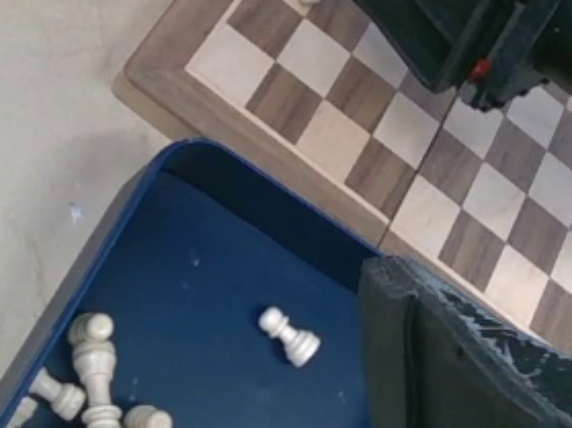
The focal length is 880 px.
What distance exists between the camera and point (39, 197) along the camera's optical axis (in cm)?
38.0

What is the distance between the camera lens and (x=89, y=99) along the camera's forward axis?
39.9cm

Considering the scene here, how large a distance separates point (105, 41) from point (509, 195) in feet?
0.710

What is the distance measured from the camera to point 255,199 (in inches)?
15.37

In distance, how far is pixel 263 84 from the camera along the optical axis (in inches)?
16.21

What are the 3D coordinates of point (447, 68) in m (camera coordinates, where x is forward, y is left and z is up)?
(0.360, -0.065, 0.060)

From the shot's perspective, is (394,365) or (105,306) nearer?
(394,365)

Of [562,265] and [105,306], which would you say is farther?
[562,265]

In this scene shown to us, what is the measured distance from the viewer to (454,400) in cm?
10.7

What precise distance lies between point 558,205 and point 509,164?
0.035 m

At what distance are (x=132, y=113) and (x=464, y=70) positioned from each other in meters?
0.151

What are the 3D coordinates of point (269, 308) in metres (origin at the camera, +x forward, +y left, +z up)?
(0.411, 0.009, -0.042)

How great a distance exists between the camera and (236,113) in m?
0.403

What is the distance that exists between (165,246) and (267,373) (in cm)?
7.3

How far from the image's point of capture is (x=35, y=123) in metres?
0.386

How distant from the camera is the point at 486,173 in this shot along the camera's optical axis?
456 mm

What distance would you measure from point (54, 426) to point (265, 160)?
5.75 inches

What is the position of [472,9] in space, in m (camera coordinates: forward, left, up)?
(0.358, -0.075, 0.083)

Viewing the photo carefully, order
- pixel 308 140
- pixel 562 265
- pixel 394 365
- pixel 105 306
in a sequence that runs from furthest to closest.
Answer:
1. pixel 562 265
2. pixel 308 140
3. pixel 105 306
4. pixel 394 365

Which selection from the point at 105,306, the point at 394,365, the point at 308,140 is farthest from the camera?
the point at 308,140

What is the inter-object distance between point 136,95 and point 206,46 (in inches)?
1.60

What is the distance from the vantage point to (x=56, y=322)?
0.317m
